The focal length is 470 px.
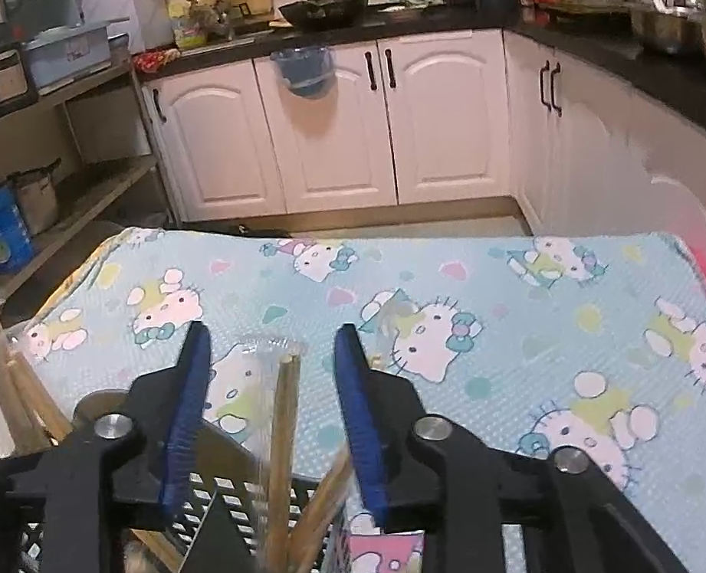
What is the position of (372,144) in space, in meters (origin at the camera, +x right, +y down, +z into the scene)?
(0.072, -0.472, 1.530)

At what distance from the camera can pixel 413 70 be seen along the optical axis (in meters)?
1.367

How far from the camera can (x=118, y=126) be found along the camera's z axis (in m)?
1.505

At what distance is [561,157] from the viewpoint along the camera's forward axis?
1.025 metres

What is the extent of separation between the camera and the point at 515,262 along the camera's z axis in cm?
49.1

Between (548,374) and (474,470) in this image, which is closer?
(474,470)

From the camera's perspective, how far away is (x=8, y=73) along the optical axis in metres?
0.845

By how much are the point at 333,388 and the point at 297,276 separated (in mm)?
174

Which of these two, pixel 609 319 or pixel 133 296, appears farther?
pixel 133 296

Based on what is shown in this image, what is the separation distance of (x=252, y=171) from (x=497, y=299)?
133.9 centimetres

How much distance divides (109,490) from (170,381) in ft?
0.106

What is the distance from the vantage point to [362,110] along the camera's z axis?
1.457 meters

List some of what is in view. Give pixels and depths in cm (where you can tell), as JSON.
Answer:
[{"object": "basket", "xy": [198, 515]}, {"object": "dark divider", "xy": [215, 569], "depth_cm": 18.4}]

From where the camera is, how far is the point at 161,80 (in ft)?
4.659

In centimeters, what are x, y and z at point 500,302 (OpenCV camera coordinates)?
(14.4, 1.9, 44.2)

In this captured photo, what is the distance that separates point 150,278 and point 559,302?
47.0 cm

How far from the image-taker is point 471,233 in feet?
5.226

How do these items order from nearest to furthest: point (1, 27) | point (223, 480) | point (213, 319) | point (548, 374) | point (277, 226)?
point (223, 480) < point (548, 374) < point (213, 319) < point (1, 27) < point (277, 226)
